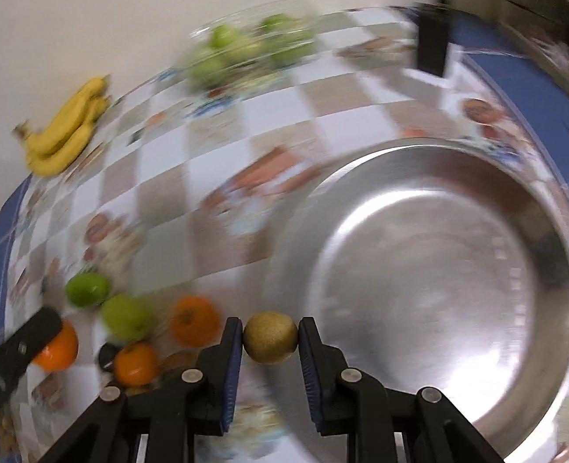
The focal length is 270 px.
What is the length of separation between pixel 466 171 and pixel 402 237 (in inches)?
2.97

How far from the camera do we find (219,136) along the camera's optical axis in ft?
0.853

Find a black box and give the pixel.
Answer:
(433, 48)

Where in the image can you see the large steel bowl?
[435, 305]

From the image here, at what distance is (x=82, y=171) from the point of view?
0.320 meters

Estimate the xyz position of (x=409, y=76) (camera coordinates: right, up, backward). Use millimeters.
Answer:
(122, 152, -209)

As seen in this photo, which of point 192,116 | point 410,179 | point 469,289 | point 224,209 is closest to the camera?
point 469,289

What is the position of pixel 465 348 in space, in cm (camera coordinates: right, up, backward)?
(12.5, -7.5, -14.0)

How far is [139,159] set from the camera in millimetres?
283

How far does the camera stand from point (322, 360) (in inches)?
3.22

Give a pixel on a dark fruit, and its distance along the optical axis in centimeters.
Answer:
(106, 354), 17.4 centimeters

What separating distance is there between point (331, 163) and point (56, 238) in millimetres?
371

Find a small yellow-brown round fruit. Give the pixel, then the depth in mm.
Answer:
(270,338), 109 mm

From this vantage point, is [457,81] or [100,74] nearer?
[457,81]

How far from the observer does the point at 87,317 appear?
21.9cm

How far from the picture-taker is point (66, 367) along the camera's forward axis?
4.36 inches

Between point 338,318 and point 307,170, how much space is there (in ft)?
0.396

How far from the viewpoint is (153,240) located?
0.758ft

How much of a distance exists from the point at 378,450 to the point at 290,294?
0.408 feet

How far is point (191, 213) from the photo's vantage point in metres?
0.231

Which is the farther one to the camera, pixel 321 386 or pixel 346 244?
pixel 346 244
